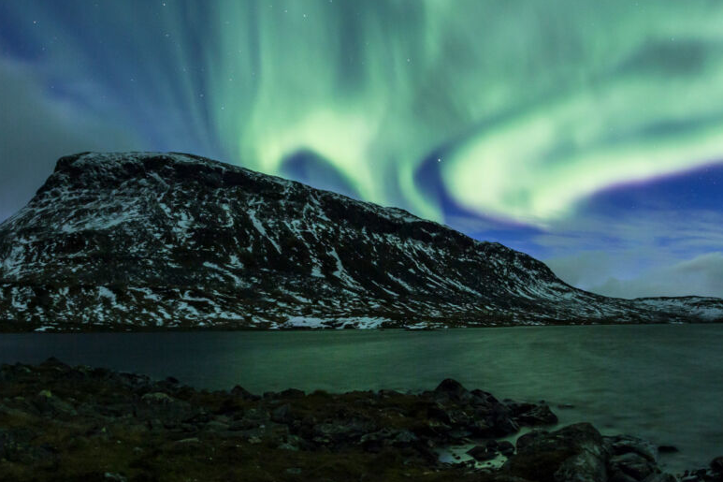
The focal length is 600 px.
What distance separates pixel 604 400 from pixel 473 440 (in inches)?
729

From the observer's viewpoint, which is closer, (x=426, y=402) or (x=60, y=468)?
(x=60, y=468)

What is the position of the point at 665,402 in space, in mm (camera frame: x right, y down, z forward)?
(21280, 11377, 38235)

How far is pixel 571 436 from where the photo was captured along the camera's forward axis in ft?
72.6

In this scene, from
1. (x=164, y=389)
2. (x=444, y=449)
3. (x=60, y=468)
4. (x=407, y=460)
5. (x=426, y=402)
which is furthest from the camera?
(x=164, y=389)

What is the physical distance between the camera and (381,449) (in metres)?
20.9

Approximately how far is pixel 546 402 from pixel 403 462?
23.8 meters

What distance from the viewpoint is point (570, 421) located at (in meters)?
32.8

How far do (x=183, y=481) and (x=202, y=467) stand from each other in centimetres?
134

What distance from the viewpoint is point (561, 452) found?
764 inches

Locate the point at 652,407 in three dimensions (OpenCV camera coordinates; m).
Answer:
(19.42, 11.17, 36.58)

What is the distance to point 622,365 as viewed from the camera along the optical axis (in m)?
66.3

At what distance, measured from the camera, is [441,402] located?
35666mm

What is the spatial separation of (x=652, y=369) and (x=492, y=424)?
135ft

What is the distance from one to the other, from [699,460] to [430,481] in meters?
14.4

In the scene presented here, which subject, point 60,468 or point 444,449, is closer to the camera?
point 60,468

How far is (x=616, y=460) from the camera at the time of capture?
20471 mm

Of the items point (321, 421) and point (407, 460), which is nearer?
point (407, 460)

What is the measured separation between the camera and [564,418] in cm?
3367

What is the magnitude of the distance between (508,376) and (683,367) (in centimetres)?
2155

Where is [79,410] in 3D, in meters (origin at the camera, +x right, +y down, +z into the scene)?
(-10.81, 6.90, 25.52)

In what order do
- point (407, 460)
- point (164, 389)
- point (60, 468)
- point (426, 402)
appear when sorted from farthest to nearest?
point (164, 389)
point (426, 402)
point (407, 460)
point (60, 468)

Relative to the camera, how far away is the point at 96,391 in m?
34.7
